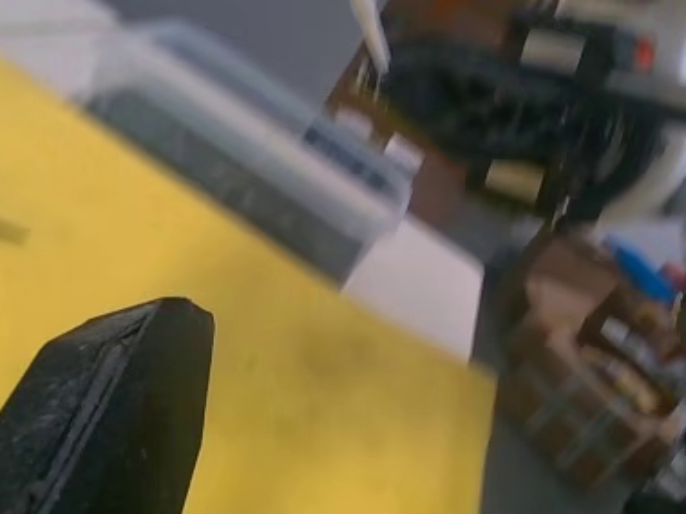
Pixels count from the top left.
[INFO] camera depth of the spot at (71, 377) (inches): 3
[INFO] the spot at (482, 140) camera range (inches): 9
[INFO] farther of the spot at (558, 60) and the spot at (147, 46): spot at (147, 46)
